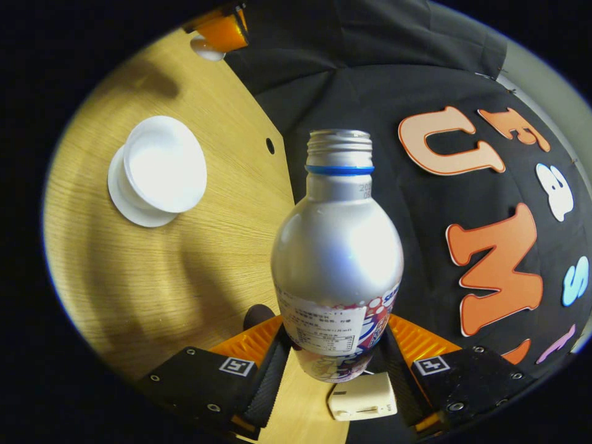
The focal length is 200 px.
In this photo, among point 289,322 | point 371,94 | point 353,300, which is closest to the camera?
point 353,300

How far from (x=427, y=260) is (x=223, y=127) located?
0.547 metres

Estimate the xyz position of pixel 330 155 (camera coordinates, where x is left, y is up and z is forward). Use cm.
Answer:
(-1.3, 3.0, 7.4)

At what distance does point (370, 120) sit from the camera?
464mm

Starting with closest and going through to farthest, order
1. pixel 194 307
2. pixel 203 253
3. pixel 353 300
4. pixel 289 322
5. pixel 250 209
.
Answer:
pixel 353 300 → pixel 289 322 → pixel 194 307 → pixel 203 253 → pixel 250 209

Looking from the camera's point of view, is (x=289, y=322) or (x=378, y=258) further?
(x=289, y=322)

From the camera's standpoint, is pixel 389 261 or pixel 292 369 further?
pixel 292 369

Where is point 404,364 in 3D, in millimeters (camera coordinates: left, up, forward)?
(-47, -78, 60)

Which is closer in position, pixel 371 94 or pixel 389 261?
pixel 389 261

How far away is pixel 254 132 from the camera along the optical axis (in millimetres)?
446

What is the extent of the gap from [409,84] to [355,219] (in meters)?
0.655

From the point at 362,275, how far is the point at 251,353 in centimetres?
7.9

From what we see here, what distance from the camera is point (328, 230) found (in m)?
0.075

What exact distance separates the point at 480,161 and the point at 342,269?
23.02 inches

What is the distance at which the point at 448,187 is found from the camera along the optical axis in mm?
375

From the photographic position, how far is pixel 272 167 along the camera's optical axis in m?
0.497

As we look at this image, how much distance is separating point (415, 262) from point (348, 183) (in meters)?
0.428

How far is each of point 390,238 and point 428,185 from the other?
1.457ft

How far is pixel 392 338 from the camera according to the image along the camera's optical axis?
88mm

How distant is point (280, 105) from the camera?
0.563 metres

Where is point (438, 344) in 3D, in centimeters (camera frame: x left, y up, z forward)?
(-7.4, -7.8, 6.7)

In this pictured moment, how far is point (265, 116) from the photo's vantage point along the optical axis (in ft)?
1.793

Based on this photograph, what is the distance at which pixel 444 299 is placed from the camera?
1.108 ft
